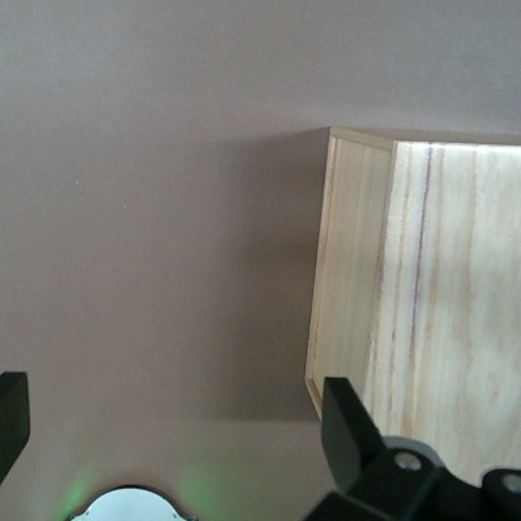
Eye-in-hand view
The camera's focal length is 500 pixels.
Query: Is the block located at the right of the gripper, in this picture?
Result: Yes.
Query: How far must I push the gripper forward so the fingertips line up with the block?
Result: Still 27 centimeters.
